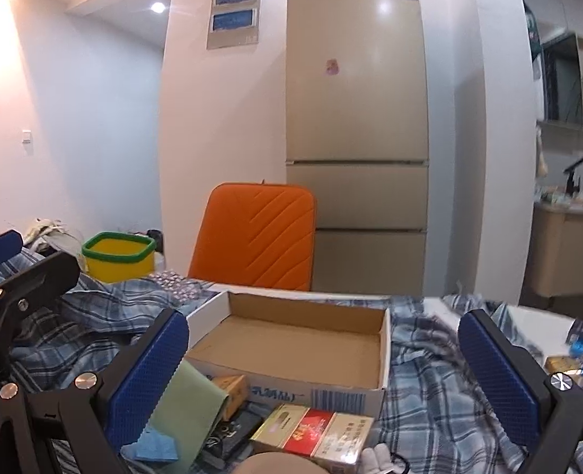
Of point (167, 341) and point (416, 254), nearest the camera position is point (167, 341).
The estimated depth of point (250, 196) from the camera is 0.83 meters.
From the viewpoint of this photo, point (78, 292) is 0.33 meters away.
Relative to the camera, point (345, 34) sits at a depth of 1.03 meters.
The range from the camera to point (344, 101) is 1.09 meters.
